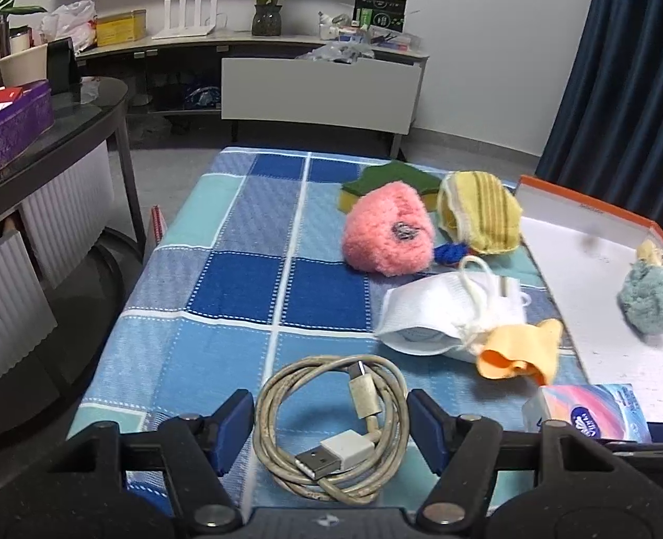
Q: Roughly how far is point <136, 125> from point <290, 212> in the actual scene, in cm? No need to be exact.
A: roughly 132 cm
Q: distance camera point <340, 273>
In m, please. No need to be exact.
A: roughly 0.29 m
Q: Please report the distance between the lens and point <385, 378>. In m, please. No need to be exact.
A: roughly 0.16 m
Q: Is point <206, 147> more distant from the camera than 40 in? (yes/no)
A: yes
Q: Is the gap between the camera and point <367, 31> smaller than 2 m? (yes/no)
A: yes
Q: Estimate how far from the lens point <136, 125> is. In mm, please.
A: roughly 1320 mm
